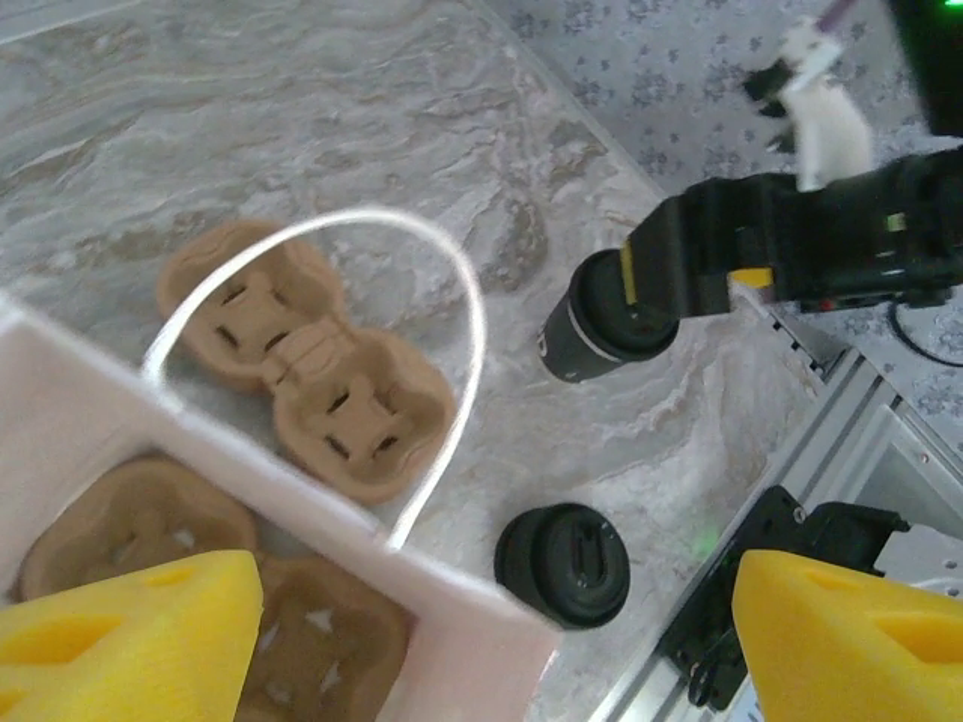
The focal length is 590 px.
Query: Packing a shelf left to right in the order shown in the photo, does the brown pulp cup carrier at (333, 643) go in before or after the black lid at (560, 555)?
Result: Before.
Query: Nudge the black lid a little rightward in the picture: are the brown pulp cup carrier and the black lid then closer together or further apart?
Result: Further apart.
